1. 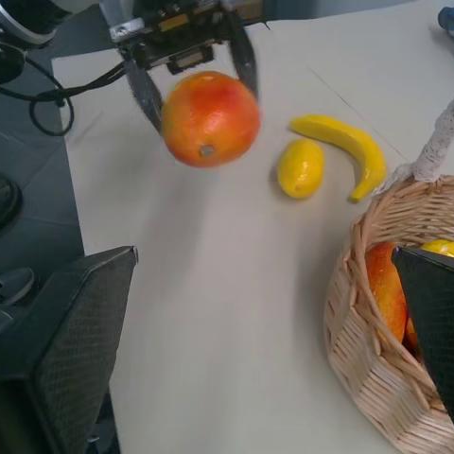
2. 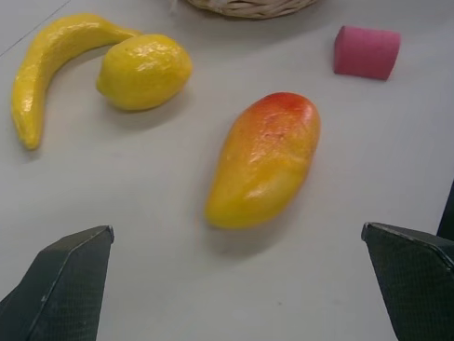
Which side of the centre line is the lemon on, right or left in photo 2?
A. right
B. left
B
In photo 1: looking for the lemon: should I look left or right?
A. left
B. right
B
